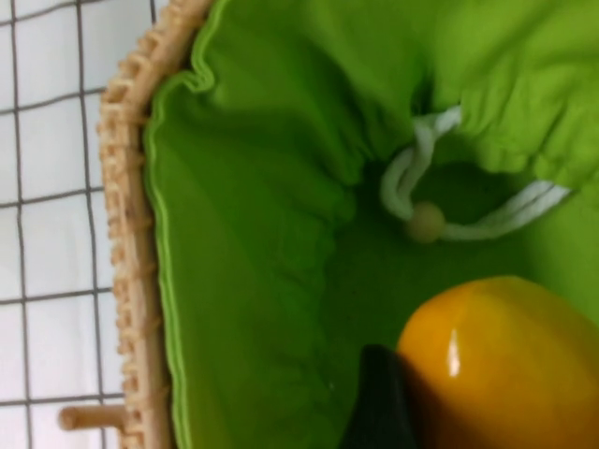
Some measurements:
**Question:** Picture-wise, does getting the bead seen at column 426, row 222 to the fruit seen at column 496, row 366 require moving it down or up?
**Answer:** down

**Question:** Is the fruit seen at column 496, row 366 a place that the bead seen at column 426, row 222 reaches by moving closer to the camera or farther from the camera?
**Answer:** closer

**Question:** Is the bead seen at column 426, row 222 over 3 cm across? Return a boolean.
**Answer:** false

